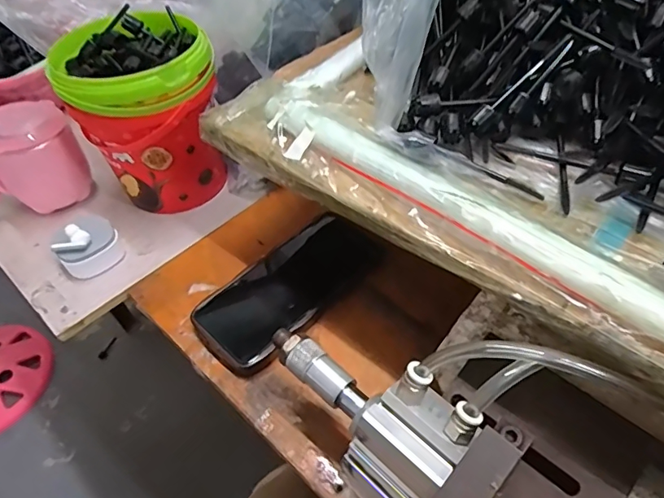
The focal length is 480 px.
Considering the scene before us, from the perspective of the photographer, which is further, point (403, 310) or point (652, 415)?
point (403, 310)

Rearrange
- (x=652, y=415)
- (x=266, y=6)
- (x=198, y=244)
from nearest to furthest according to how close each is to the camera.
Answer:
(x=652, y=415), (x=198, y=244), (x=266, y=6)

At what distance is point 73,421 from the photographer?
44.52 inches

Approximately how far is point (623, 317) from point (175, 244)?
38.6cm

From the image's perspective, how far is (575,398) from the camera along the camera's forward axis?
278 mm

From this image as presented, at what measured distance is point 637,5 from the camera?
292 millimetres

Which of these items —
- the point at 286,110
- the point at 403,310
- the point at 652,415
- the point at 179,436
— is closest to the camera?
the point at 652,415

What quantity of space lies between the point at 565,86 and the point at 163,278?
14.08 inches

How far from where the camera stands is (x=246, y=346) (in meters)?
0.38

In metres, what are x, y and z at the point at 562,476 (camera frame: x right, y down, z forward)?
(0.129, 0.127, 0.266)

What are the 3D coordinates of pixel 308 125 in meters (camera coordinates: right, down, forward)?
(-0.016, -0.084, 0.332)

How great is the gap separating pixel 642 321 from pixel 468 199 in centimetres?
10.2

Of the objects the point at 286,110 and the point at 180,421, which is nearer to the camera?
the point at 286,110

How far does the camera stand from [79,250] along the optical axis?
438 millimetres

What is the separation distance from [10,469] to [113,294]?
91.1cm

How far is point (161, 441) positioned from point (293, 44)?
948mm

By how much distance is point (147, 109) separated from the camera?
0.40m

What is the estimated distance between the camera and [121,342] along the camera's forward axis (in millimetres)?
1249

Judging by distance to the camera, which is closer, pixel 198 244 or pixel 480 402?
pixel 480 402

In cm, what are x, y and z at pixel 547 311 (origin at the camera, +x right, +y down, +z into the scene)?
(10.6, 3.1, 23.4)

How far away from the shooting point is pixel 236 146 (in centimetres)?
36.1

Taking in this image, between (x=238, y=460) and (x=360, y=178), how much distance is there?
0.94m

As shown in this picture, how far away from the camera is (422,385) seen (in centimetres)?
25.0
